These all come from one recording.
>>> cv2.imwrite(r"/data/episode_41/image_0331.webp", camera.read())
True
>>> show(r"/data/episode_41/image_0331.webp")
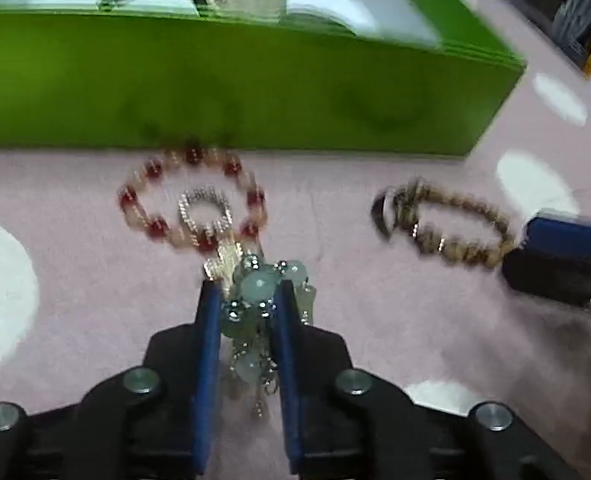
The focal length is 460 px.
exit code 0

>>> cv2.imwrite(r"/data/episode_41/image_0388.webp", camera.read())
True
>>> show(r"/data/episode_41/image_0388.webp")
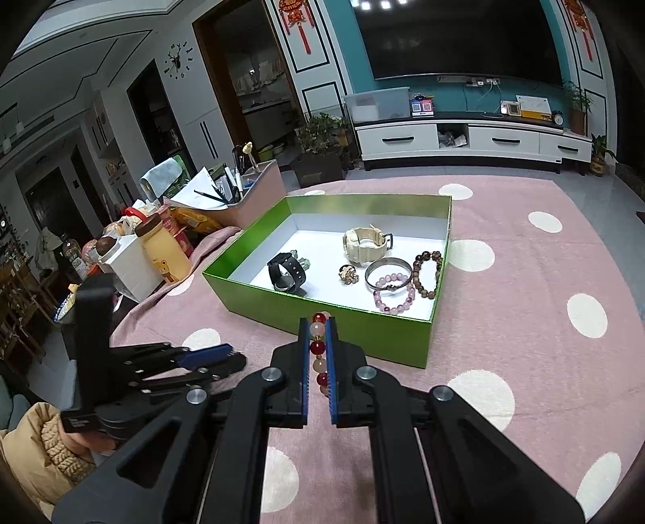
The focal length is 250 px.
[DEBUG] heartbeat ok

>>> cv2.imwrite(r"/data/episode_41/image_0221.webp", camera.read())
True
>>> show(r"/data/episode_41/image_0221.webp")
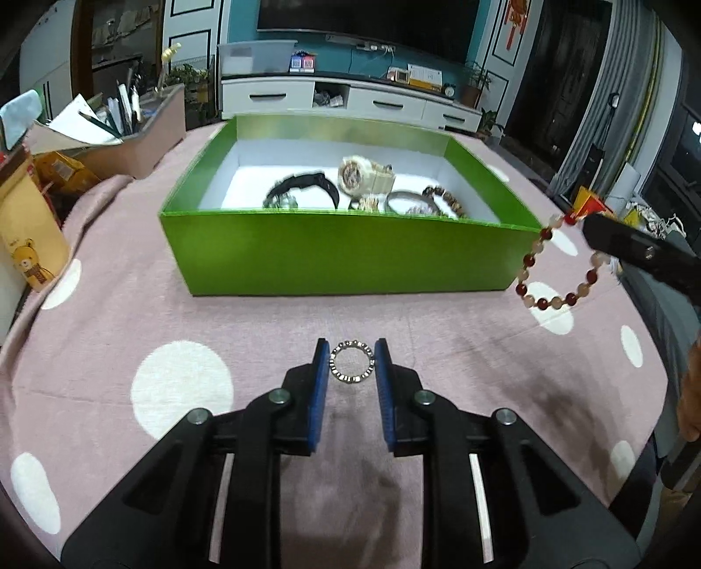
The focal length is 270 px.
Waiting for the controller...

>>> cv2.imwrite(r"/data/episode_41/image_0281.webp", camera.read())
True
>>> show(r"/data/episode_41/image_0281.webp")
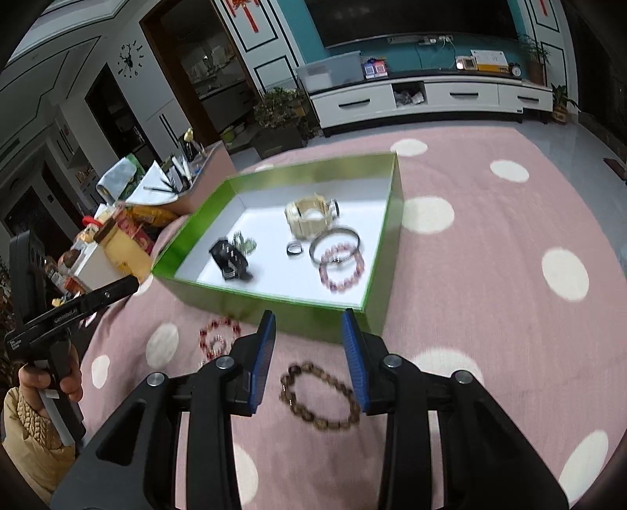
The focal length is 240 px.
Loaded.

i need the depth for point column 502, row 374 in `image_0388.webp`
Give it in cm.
16.4
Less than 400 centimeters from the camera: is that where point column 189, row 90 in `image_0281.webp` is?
Yes
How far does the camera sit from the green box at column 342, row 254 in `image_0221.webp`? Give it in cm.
16.3
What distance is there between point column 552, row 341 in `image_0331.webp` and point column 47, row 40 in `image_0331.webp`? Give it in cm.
26.6
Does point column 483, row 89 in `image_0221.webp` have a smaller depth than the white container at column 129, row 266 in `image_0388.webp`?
No
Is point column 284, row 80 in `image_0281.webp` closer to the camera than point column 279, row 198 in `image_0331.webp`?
No
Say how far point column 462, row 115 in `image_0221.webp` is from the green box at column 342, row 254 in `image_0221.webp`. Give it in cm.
229.8
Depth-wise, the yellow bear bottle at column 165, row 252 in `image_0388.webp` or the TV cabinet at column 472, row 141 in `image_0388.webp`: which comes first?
yellow bear bottle
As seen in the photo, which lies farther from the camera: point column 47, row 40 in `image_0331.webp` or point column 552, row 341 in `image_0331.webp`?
point column 552, row 341 in `image_0331.webp`
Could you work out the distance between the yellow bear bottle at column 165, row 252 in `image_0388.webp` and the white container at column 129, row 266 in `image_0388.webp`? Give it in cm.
9.8
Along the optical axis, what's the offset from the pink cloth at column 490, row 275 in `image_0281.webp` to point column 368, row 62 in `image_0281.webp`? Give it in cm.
110.6
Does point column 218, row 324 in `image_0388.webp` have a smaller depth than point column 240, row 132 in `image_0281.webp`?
Yes
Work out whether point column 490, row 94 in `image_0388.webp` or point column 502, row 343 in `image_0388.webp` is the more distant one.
point column 490, row 94 in `image_0388.webp`
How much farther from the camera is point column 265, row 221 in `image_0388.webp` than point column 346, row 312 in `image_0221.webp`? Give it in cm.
20.2
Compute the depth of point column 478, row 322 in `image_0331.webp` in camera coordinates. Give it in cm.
20.1
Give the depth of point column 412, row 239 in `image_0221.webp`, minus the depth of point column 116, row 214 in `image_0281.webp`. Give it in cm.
-24.1
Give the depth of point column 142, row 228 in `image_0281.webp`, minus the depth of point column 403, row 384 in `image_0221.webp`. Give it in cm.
37.3
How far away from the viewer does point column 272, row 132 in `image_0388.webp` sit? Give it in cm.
317.2
